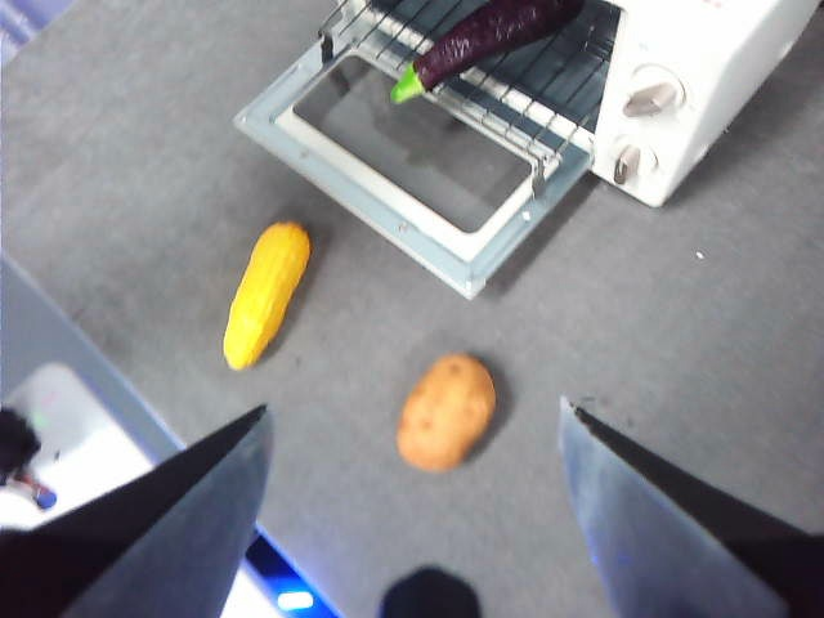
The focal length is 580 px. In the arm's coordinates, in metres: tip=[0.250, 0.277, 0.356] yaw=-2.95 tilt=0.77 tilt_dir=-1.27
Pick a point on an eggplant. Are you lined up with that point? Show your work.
Eggplant: at (489, 31)
Going straight down, the gripper lands at: (464, 511)
Offset right in the picture ~ 0.029 m
Offset up in the picture ~ 0.342 m
Picture right, in the arm's axes = (cos(yaw), sin(yaw)) = (cos(-2.95), sin(-2.95)) = (-0.982, -0.190)
Picture up, in the arm's axes = (-sin(yaw), cos(yaw)) = (0.190, -0.982)
Move = offset right * picture right + offset up * picture up = 0.029 * (-0.982, -0.190) + 0.342 * (0.190, -0.982) = (0.037, -0.341) m
New position = tip + move = (0.250, 0.277) + (0.037, -0.341) = (0.287, -0.064) m
Length of the move = sqrt(0.037**2 + (-0.341)**2) = 0.343 m
Lined up (within 0.02 m)? 0.343 >= 0.02, so no
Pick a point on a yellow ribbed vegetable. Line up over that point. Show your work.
Yellow ribbed vegetable: at (267, 292)
Going straight down, the gripper lands at: (464, 511)
Offset right in the picture ~ -0.162 m
Offset up in the picture ~ 0.171 m
Picture right, in the arm's axes = (cos(yaw), sin(yaw)) = (cos(-2.95), sin(-2.95)) = (-0.982, -0.190)
Picture up, in the arm's axes = (-sin(yaw), cos(yaw)) = (0.190, -0.982)
Move = offset right * picture right + offset up * picture up = -0.162 * (-0.982, -0.190) + 0.171 * (0.190, -0.982) = (0.192, -0.137) m
New position = tip + move = (0.250, 0.277) + (0.192, -0.137) = (0.442, 0.140) m
Length of the move = sqrt(0.192**2 + (-0.137)**2) = 0.236 m
Lined up already (within 0.02 m)? 0.236 >= 0.02, so no
